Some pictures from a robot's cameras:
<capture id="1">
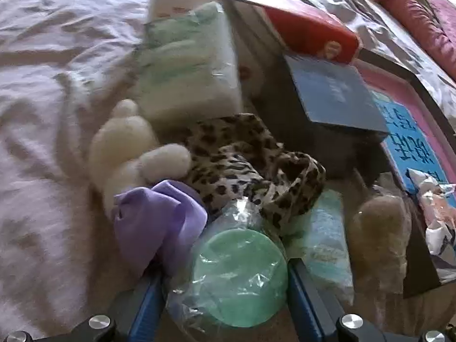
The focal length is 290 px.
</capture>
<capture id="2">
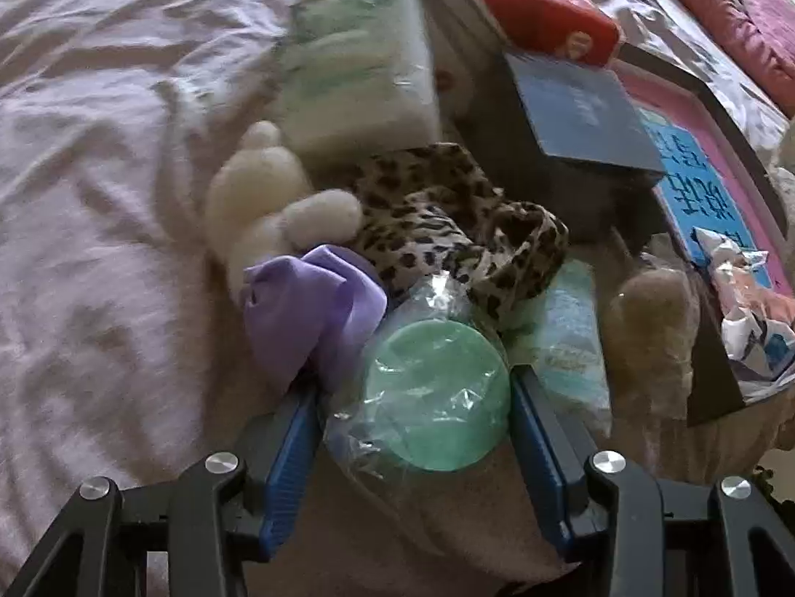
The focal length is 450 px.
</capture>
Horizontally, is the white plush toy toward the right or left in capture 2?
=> left
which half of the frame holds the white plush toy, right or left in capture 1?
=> left
